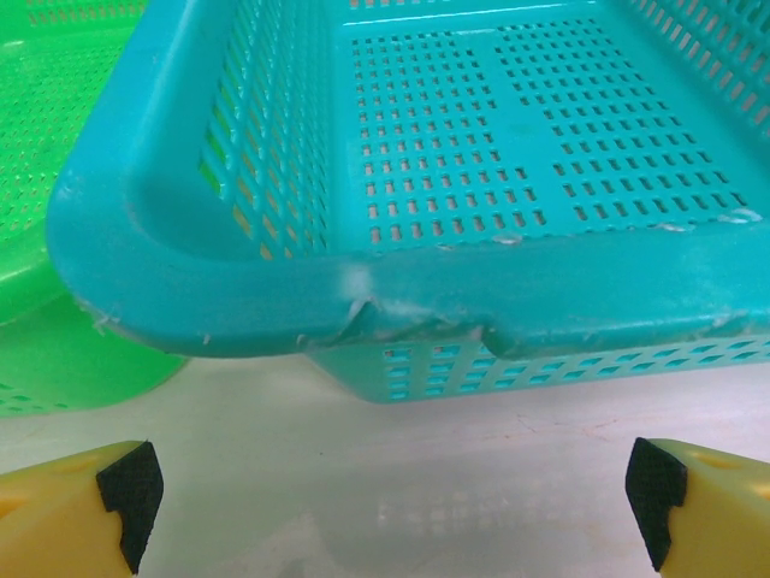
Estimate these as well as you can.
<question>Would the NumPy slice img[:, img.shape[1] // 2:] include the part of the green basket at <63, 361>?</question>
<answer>no</answer>
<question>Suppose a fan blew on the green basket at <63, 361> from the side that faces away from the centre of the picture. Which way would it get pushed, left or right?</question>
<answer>right</answer>
